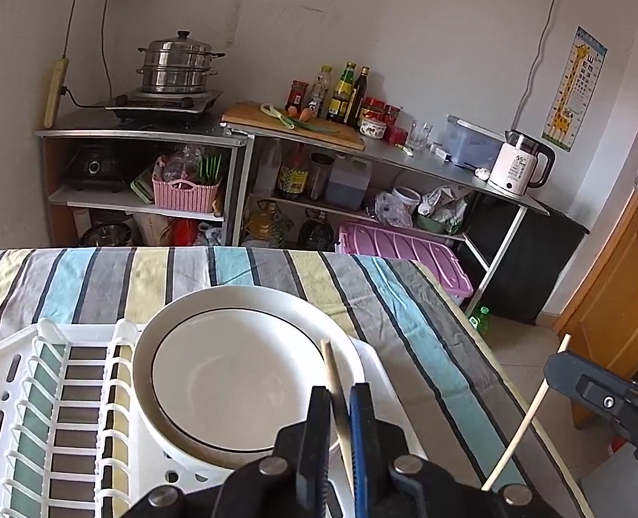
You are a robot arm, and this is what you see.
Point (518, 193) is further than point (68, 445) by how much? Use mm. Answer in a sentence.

Depth difference is 949 millimeters.

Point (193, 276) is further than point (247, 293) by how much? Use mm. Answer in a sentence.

Depth difference is 119 millimeters.

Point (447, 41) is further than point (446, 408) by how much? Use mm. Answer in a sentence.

Depth difference is 926 millimeters.

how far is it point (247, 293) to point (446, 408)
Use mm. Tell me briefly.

Somewhere around 225 millimeters.

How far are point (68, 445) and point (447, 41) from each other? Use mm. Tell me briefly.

Best guess: 1667 millimeters.

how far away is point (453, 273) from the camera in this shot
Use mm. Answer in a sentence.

The camera is 1387 millimeters from point (453, 273).

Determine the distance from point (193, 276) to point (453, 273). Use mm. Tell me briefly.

approx 1210 millimeters

